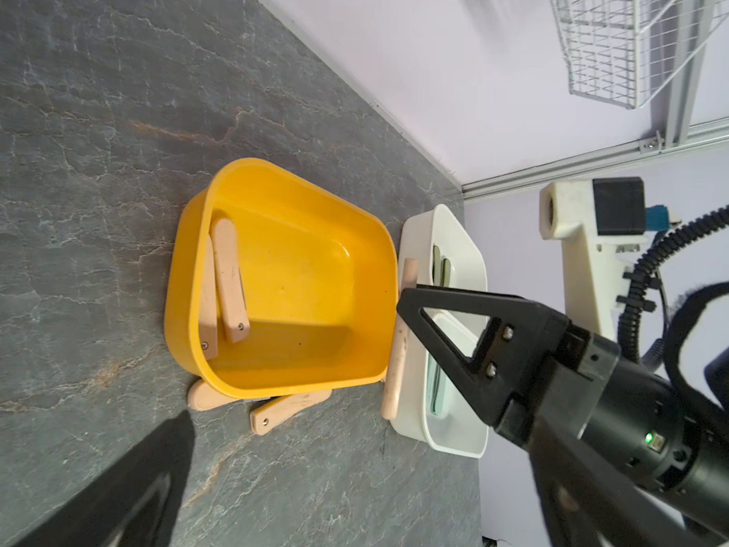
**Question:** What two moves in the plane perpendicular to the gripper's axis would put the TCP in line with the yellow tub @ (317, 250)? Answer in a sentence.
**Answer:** Move the gripper 3.8 centimeters to the left and 10.1 centimeters down.

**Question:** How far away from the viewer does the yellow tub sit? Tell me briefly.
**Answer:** About 40.2 centimeters.

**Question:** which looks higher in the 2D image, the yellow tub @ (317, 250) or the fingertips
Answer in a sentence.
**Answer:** In the 2D image, the yellow tub @ (317, 250) appears higher than the fingertips.

